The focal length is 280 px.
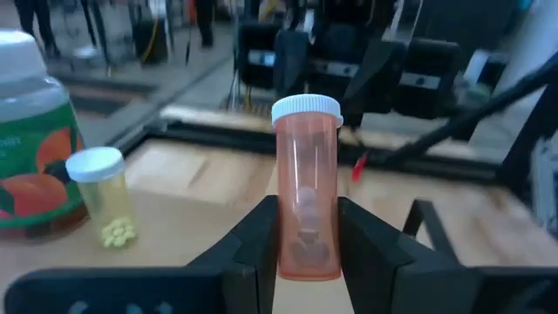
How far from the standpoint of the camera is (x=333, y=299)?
0.314m

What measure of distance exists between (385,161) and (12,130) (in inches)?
20.86

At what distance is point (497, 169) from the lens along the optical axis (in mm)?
553

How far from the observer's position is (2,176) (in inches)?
5.69

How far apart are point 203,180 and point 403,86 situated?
355mm

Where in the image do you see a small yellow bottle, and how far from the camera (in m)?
(105, 197), 0.154 m

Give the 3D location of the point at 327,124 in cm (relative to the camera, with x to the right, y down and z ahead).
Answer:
(1.6, -1.2, 9.8)

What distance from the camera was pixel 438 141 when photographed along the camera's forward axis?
521mm

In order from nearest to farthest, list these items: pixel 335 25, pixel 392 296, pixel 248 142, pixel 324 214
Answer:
pixel 392 296
pixel 324 214
pixel 335 25
pixel 248 142

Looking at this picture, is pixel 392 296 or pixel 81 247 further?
pixel 81 247

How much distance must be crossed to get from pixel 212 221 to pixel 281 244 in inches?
4.72

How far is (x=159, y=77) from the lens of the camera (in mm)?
3376

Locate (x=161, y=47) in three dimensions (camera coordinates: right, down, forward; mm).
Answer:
(-1573, -1474, 3686)

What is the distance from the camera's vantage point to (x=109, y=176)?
14.6 centimetres

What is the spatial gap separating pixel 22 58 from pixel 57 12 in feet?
15.310

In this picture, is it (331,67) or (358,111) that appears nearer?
(358,111)

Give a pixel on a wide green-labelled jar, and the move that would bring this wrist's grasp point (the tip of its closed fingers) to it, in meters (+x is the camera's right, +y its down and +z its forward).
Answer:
[30, 148], offset (-0.141, -0.025, 0.037)

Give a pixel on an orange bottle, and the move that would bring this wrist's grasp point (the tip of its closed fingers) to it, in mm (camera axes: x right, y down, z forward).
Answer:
[307, 166], offset (-1, -17, -14)

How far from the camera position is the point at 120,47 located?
12.160 ft

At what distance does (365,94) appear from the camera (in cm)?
20.4
